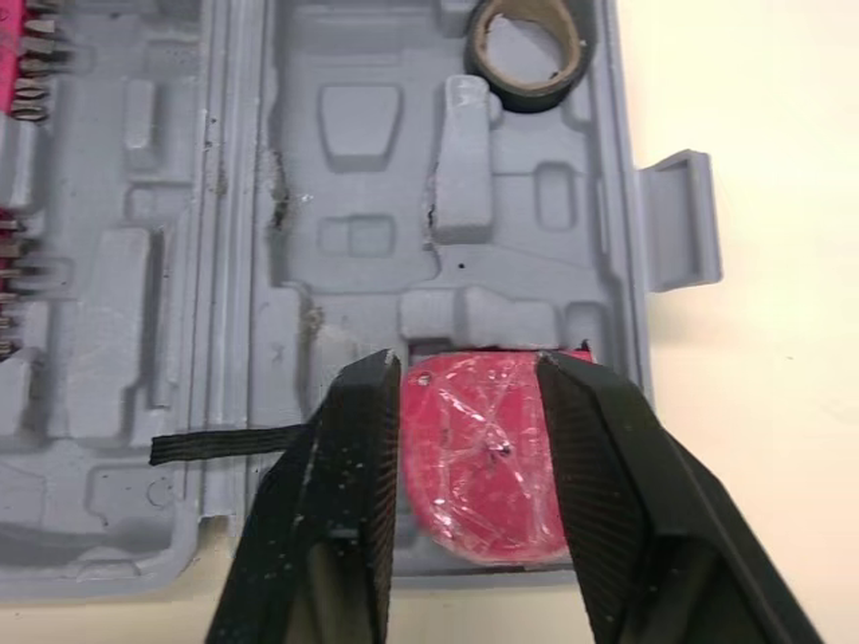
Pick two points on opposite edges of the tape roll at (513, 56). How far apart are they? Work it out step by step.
Real size ≈ 4.0 cm
Opposite edges: (466, 56), (588, 56)
Size in pixels = 588 - 466 = 122 px
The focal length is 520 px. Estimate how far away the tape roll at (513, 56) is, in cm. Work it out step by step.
Depth = focal length * real size / size in pixels = 520 * 4.0 / 122 = 17.0 cm
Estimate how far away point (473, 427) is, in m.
0.137
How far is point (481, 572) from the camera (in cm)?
14.1
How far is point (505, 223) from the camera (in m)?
0.168
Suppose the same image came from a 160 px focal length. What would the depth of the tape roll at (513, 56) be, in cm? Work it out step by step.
Depth = focal length * real size / size in pixels = 160 * 4.0 / 122 = 5.2 cm
